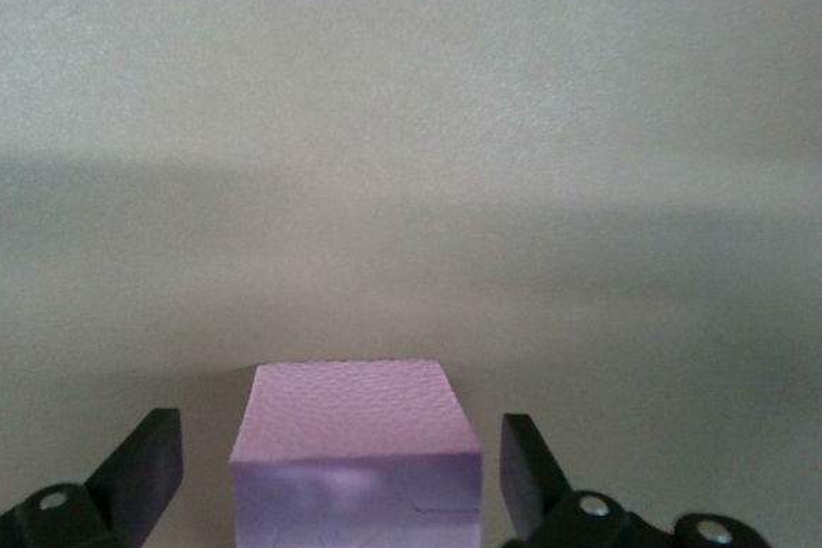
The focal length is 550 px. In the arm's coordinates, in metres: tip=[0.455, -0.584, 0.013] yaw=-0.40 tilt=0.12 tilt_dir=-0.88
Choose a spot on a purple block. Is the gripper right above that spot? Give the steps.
Purple block: at (354, 461)
Where the gripper would land: (342, 440)
Gap right in the image ≈ 0.001 m
Gap up in the image ≈ 0.020 m (measured parallel to the ground, though from here the point appears below the landing spot)
Image right, in the arm's axes = (cos(yaw), sin(yaw)) = (cos(-0.40), sin(-0.40)) = (0.921, -0.389)
Image up, in the arm's axes = (-sin(yaw), cos(yaw)) = (0.389, 0.921)
Move = gap right * image right + gap up * image up = 0.001 * (0.921, -0.389) + 0.020 * (0.389, 0.921) = (0.009, 0.018) m
New position = tip + move = (0.455, -0.584) + (0.009, 0.018) = (0.464, -0.566) m
Length of the move = sqrt(0.009^2 + 0.018^2) = 0.02012 m
Lined up (within 0.02 m)? 0.02012 >= 0.02, so no
